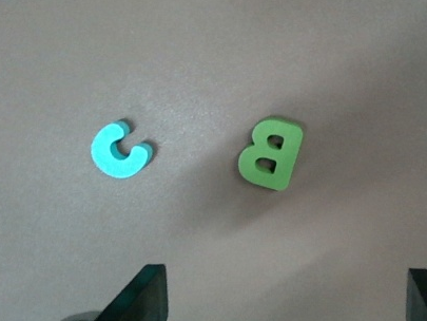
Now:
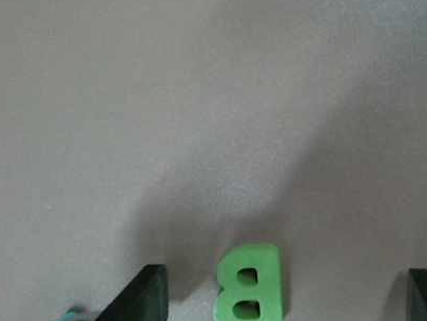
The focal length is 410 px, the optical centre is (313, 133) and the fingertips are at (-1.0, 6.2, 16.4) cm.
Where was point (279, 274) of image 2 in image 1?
[299, 148]
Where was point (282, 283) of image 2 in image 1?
[299, 155]
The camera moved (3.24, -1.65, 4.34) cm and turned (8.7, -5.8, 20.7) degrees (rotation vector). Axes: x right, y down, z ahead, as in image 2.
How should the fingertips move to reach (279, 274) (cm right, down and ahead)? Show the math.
Same point in image 1: (299, 148)
Lens distortion: small
With the camera's turn undone = (299, 148) rotated by (-8.7, 5.8, -20.7) degrees = (357, 207)
Parallax in x = 357 − 279 = 78 px
Pixels from centre = 357 − 313 = 44 px
Depth = (focal length × move right − pixels from centre × move ahead) / parallax = (410 × 3.24 − 44 × 4.34) / 78 = (1328.4 − 190.96) / 78 = 1137.44 / 78 = 14.6 cm
Right of the camera = (x − centre x) × depth / focal length = (279 − 313) × 14.6 / 410 = -1.2 cm
Down from the camera = (y − centre y) × depth / focal length = (274 − 133) × 14.6 / 410 = 5.0 cm
From the fingertips = (right, down, depth) − fingertips = (-1.2, 5.0, 14.6) − (-1.0, 6.2, 16.4) = (-0.2, -1.2, -1.8) cm
Between the fingers? maybe
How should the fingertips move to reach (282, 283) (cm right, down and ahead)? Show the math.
Same point in image 1: (299, 155)
Lens distortion: small
With the camera's turn undone = (299, 155) rotated by (-8.7, 5.8, -20.7) degrees = (360, 213)
Parallax in x = 360 − 282 = 78 px
Pixels from centre = 360 − 313 = 47 px
Depth = (focal length × move right − pixels from centre × move ahead) / parallax = (410 × 3.24 − 47 × 4.34) / 78 = (1328.4 − 203.98) / 78 = 1124.42 / 78 = 14.4 cm
Right of the camera = (x − centre x) × depth / focal length = (282 − 313) × 14.4 / 410 = -1.1 cm
Down from the camera = (y − centre y) × depth / focal length = (283 − 133) × 14.4 / 410 = 5.3 cm
From the fingertips = (right, down, depth) − fingertips = (-1.1, 5.3, 14.4) − (-1.0, 6.2, 16.4) = (-0.1, -0.9, -2.0) cm
Between the fingers? maybe
